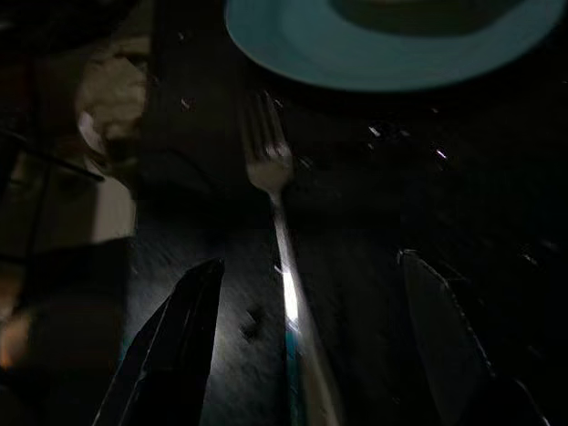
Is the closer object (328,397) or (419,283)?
(419,283)

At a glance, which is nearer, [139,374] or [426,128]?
[139,374]

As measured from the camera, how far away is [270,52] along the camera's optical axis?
211mm

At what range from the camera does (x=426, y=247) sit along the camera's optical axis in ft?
0.512

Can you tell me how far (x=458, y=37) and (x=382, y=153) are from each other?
95 millimetres

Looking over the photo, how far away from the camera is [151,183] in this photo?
18.6 centimetres

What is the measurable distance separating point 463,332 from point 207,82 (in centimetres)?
19.6

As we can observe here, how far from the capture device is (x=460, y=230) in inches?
6.26

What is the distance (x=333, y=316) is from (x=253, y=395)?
41 mm

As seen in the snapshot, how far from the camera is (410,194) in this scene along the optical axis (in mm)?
170

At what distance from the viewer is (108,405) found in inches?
2.50

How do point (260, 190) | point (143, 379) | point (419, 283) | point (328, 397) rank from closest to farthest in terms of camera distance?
point (143, 379)
point (419, 283)
point (328, 397)
point (260, 190)

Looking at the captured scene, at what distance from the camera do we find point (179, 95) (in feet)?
0.714

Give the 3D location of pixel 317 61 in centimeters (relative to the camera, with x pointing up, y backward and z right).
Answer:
(8.9, -21.6, 2.0)

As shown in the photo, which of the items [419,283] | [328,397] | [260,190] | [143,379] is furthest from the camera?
[260,190]

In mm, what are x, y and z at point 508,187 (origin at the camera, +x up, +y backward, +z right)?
(12, -168, 102)

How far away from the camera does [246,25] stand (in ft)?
0.752

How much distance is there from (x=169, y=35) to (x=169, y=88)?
0.056 metres

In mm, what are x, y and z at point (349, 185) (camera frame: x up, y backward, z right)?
(13, -174, 31)

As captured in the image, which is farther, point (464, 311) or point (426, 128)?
point (426, 128)

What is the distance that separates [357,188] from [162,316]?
11.7 cm

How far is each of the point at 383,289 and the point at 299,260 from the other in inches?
1.42

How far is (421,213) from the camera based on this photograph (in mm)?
164
